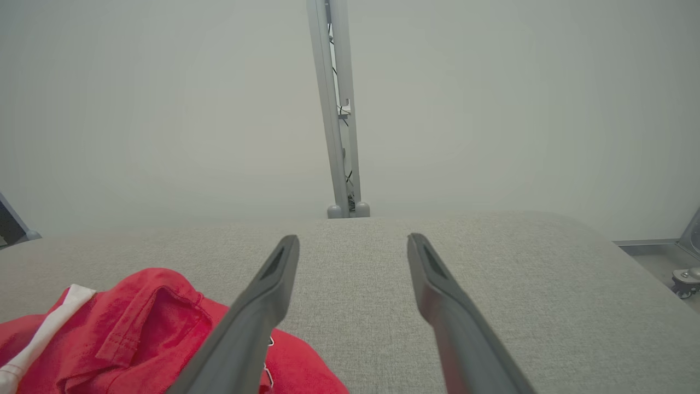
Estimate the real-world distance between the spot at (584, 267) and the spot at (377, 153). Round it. 47 centimeters.
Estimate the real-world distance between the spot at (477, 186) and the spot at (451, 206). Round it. 8 centimeters.
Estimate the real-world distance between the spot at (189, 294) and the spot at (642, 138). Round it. 93 centimeters.
